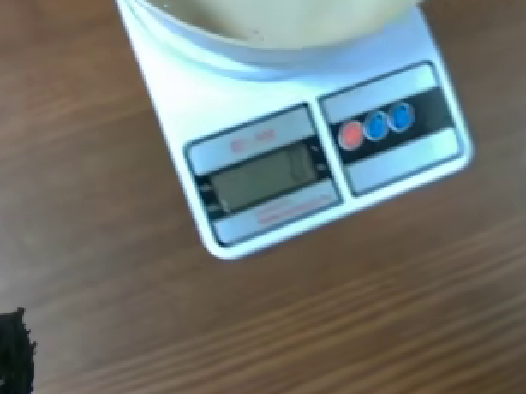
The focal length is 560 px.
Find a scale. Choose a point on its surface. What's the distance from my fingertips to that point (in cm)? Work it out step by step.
Where the fingertips would meet: at (297, 348), depth ≈ 9.5 cm
Scale: at (304, 141), depth ≈ 28.6 cm
Ahead = object depth − fingertip depth = 28.6 − 9.5 = 19.1 cm
Right of the fingertips ≈ 0.1 cm
Down from the fingertips ≈ -3.9 cm
Distance = √(ahead² + right² + down²) = √(19.1² + 0.1² + (-3.9)²) = 19.5 cm
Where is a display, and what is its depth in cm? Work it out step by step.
Location: (276, 173)
Opposite edges: (218, 195), (311, 159)
Size in the image = √((311 − 218)² + (195 − 159)²) = 100 px
True size ≈ 5.0 cm
Depth = focal length × true size ÷ size in the image = 560 × 5.0 ÷ 100 = 28.0 cm
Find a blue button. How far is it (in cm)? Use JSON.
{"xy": [401, 113], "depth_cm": 29.7}
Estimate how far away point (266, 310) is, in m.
0.291
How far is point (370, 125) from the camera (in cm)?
29.3
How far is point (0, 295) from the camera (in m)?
0.274
